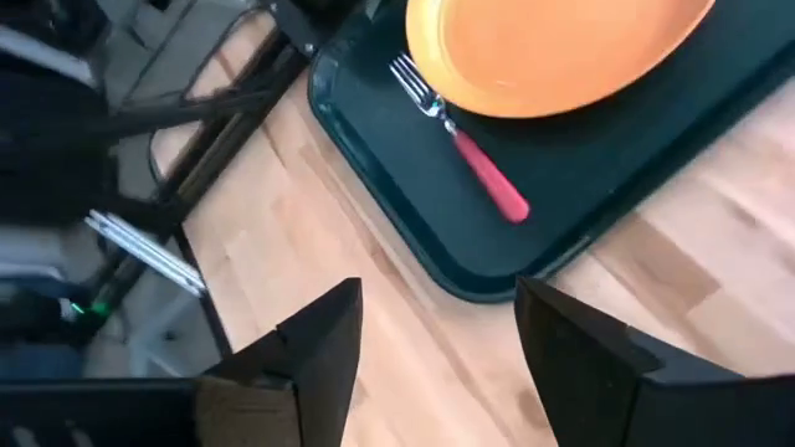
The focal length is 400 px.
### What lateral correction lines the TCP up with the fork at [486, 173], in millimeters? A rough figure will do. Number only. Count right as positive.
+59

### How far does the arm still need to advance before the fingertips are even with the fork at [486, 173], in millimeters? A rough figure will do. Number only.
239

